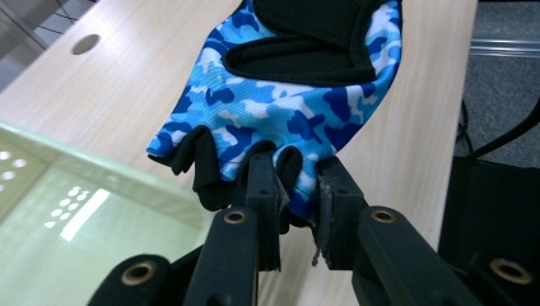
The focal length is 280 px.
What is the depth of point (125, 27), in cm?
43.0
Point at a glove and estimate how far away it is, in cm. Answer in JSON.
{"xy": [294, 68], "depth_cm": 9.1}
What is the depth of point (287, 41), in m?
0.094
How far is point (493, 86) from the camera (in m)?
0.856
